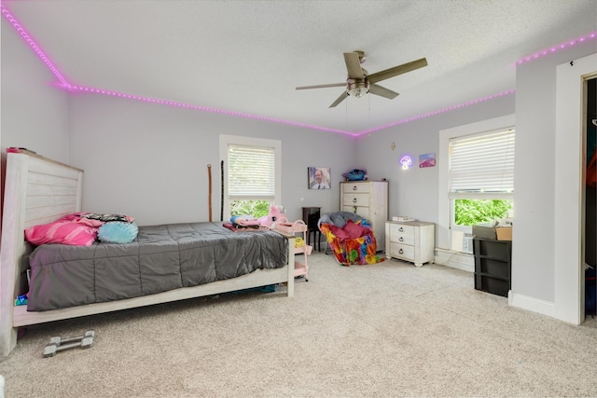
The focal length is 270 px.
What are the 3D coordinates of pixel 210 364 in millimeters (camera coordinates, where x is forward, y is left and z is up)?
(1684, 558, -1051)

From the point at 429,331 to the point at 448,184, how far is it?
272cm

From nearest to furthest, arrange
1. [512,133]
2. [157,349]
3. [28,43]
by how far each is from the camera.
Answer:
1. [157,349]
2. [28,43]
3. [512,133]

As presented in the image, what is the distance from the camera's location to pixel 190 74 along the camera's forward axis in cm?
292

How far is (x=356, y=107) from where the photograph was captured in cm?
404

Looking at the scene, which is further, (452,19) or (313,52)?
(313,52)

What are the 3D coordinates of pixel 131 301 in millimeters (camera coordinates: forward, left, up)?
(2158, 1359, -833)

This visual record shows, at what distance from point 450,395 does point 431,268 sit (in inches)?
109

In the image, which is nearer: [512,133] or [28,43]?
[28,43]

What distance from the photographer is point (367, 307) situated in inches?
101

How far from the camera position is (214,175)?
4.25 m

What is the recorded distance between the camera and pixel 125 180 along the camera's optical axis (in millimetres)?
3643

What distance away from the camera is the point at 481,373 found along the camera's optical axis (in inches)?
62.9

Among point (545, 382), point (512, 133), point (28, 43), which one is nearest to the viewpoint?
point (545, 382)

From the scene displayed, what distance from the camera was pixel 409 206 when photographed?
468 cm

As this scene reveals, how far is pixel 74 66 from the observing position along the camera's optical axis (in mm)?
2789

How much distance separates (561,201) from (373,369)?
216 centimetres

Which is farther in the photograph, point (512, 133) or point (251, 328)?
point (512, 133)

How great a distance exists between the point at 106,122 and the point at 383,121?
430cm

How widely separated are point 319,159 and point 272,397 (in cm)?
431

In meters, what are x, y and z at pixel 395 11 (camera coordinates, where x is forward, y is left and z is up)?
(1.91, -0.69, 1.35)

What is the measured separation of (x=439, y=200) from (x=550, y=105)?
204 centimetres

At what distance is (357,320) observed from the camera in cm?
229
